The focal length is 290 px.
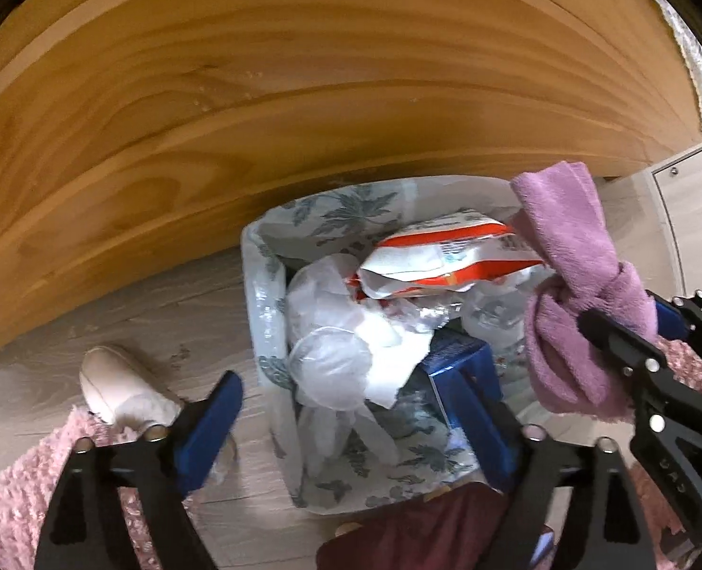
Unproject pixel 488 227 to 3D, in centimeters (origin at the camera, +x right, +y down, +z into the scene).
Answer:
(9.9, -4.2, 19.2)

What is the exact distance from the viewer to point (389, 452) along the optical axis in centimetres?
20.5

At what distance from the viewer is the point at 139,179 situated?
11.3 centimetres

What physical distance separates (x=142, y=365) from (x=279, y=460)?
0.888 feet

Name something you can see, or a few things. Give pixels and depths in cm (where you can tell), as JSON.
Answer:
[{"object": "translucent plastic glove", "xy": [330, 371], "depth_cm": 19.2}, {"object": "leaf-print bag", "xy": [273, 308], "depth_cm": 16.2}, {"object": "folded purple cloth", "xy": [581, 308], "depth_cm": 10.5}, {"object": "blue carton", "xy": [458, 366]}, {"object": "red-and-white snack packet", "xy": [444, 256], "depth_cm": 18.6}, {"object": "wooden panel", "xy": [254, 119], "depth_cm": 11.2}]

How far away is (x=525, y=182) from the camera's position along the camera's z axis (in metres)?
0.12

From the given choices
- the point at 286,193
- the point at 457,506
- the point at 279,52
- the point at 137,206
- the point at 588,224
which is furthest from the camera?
the point at 457,506

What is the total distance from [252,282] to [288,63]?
11.4 cm

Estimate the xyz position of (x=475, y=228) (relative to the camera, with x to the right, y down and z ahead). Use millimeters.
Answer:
(89, -41, 192)

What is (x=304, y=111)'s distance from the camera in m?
0.12

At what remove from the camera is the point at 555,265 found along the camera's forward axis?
115 mm

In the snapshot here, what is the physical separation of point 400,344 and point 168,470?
18.9 cm

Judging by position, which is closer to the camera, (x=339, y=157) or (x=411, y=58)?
(x=411, y=58)

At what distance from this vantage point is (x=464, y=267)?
18.5 centimetres

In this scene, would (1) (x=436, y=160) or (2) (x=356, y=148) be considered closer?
(2) (x=356, y=148)

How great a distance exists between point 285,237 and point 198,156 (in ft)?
0.24

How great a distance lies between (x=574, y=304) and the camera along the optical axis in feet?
0.36

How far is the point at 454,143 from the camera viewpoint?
19.4cm
